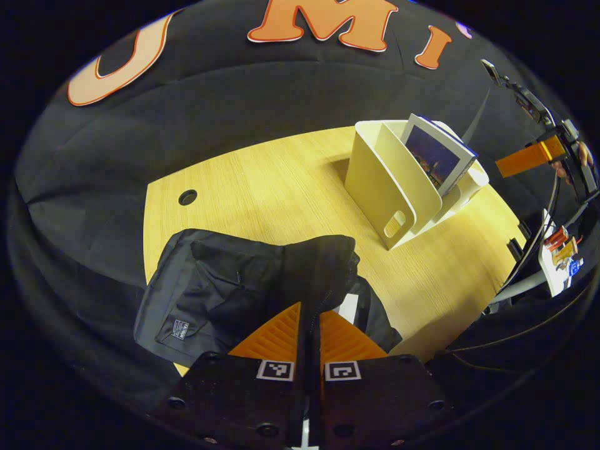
depth of the point at [278, 170] - 50 centimetres
the point at [285, 107] distance from lens - 45 centimetres
measured distance the point at [418, 310] to the point at [334, 95] - 65 centimetres
